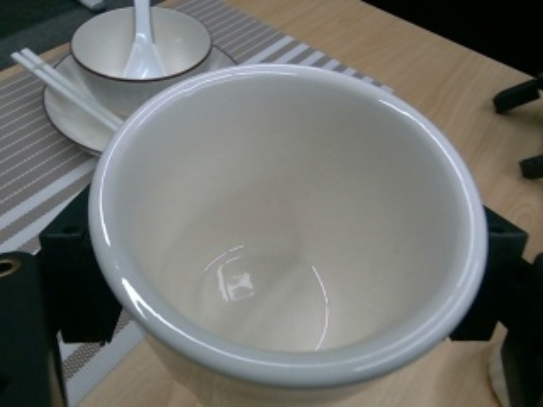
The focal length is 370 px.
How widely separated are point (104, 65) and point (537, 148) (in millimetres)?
436

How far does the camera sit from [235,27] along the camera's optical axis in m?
0.462

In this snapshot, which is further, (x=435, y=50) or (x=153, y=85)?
(x=435, y=50)

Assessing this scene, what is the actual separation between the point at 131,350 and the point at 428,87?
0.415m

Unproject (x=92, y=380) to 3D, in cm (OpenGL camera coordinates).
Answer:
(-10.8, -10.7, -21.1)

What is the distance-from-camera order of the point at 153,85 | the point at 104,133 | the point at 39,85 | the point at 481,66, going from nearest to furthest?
the point at 153,85 < the point at 104,133 < the point at 39,85 < the point at 481,66

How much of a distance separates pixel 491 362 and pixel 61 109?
385 millimetres

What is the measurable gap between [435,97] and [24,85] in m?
0.443

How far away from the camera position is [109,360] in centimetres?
21.9

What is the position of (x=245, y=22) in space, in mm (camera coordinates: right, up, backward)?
(-35, 234, -473)

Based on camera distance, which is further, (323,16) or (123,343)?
(323,16)

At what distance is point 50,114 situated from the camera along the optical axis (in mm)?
293

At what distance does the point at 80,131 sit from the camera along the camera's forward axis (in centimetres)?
30.8

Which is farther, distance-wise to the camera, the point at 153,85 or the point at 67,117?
the point at 67,117

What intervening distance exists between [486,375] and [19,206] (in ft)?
1.170

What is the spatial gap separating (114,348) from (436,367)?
8.27 inches

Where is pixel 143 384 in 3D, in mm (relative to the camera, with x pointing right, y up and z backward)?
(-77, -109, -215)

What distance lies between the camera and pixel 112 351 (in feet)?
0.730

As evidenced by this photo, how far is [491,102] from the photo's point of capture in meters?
0.440

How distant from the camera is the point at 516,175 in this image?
0.373 meters

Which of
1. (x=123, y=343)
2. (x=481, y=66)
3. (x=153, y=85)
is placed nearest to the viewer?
(x=123, y=343)

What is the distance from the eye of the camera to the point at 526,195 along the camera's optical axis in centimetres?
35.9

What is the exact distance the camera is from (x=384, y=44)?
48.6cm
